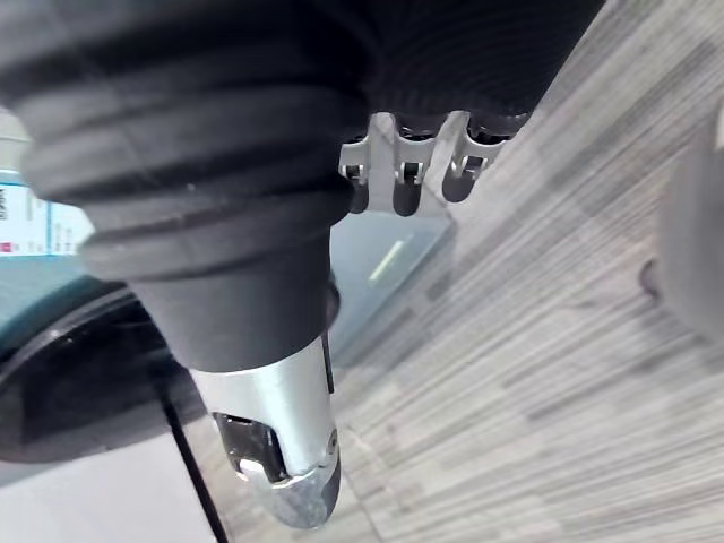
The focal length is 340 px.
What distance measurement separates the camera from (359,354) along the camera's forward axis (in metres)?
0.847

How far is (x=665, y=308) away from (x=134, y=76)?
626mm

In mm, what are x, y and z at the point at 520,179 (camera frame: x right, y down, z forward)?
(275, -171, 563)

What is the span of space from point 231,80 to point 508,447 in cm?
73.5

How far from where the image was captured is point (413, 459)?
777 mm

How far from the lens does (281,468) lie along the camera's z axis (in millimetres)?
87

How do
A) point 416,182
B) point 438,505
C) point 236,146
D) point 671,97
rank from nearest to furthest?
point 236,146, point 416,182, point 671,97, point 438,505

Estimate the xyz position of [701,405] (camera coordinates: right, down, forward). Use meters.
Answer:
(0.468, 0.165, 0.451)

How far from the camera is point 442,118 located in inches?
4.56

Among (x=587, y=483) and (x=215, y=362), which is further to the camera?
(x=587, y=483)

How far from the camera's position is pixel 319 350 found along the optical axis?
0.262 ft

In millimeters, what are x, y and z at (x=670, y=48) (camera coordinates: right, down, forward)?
(409, -303, 430)

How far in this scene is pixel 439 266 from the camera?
0.674 meters

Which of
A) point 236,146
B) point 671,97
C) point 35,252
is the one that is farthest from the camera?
point 671,97

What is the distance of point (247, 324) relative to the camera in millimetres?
65

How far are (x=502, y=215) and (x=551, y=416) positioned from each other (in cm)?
35.0

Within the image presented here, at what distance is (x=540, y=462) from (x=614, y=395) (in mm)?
178

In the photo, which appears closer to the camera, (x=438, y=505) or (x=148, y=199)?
(x=148, y=199)

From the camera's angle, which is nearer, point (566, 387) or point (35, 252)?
point (35, 252)

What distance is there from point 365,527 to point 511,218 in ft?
2.820

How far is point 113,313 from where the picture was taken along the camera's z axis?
31.5 centimetres

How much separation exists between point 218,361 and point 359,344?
788 mm

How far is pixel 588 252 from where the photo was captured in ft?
1.697
